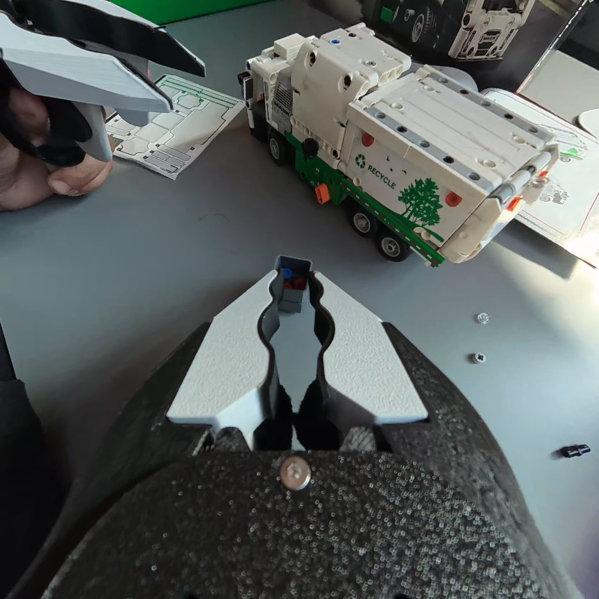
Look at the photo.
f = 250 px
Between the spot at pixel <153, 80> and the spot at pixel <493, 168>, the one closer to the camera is the spot at pixel <493, 168>.
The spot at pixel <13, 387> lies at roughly 15.8cm from the camera.
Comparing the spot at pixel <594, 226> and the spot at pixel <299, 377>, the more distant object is the spot at pixel <594, 226>.
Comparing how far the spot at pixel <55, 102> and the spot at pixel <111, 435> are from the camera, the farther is the spot at pixel <55, 102>.
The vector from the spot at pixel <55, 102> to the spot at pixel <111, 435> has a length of 18.1cm.
